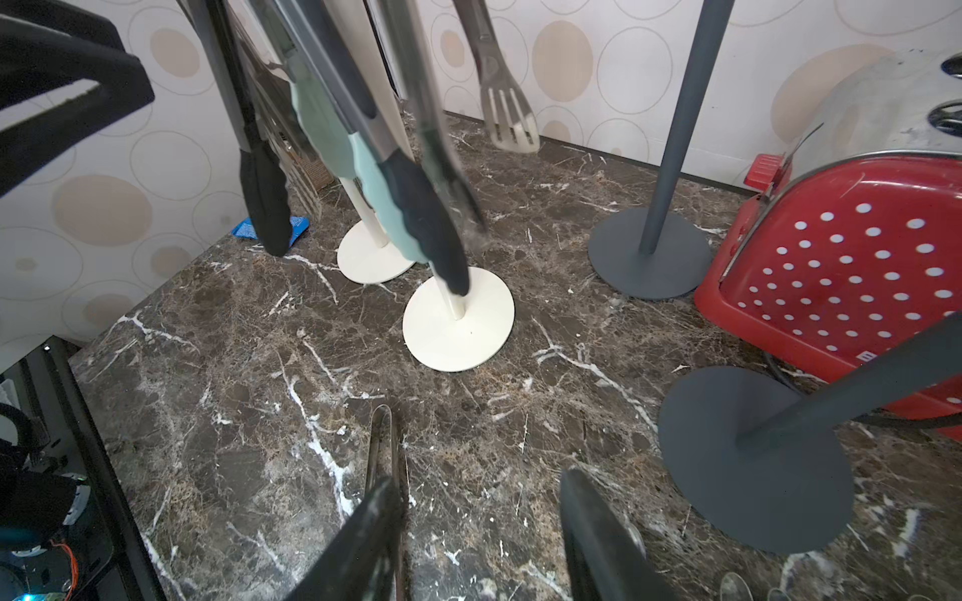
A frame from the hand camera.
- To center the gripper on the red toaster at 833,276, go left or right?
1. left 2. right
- 2
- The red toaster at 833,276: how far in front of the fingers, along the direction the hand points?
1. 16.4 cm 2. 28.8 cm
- 1
